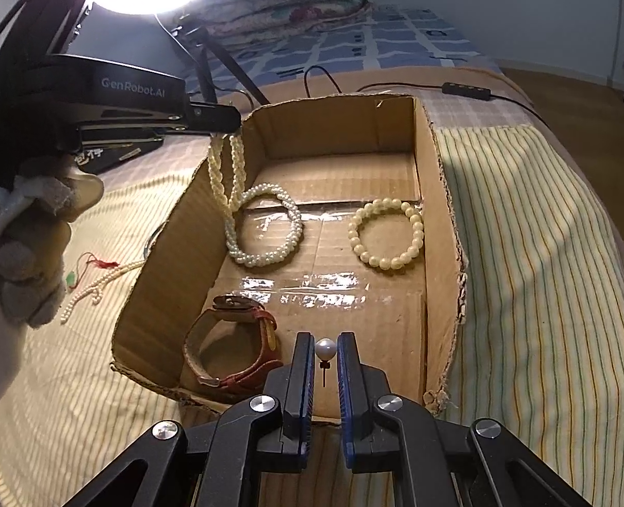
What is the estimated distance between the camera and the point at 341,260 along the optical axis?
0.725 feet

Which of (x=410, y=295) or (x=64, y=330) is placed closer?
(x=410, y=295)

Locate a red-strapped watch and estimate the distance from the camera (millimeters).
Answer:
[234, 345], 195 millimeters

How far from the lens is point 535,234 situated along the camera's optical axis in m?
0.20

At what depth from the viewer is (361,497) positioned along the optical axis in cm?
12.4

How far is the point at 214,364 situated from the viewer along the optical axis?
0.616 ft

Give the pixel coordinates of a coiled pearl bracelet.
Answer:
(270, 232)

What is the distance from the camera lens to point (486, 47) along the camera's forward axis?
1.19 meters

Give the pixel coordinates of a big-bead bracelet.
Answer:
(386, 234)

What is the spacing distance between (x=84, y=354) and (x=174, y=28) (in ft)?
1.33

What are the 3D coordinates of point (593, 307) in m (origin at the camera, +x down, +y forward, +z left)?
(0.035, 0.149, -0.189)

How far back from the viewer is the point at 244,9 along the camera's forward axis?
2.809 feet

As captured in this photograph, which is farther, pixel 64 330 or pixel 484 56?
pixel 484 56

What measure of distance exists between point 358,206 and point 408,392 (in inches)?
5.89

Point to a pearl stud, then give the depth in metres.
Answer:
(325, 348), 0.122 metres

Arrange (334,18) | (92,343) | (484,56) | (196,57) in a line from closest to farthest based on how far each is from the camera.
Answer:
(92,343)
(196,57)
(484,56)
(334,18)

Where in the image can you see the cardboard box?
(438, 206)

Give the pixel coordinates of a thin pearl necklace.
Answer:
(95,289)

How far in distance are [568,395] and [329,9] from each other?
1166 mm

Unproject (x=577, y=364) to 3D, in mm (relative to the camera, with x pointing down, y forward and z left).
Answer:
(67, 133, -160)

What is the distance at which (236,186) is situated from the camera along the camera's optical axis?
252 millimetres

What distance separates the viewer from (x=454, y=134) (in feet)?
0.97

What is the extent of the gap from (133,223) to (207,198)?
0.16 m
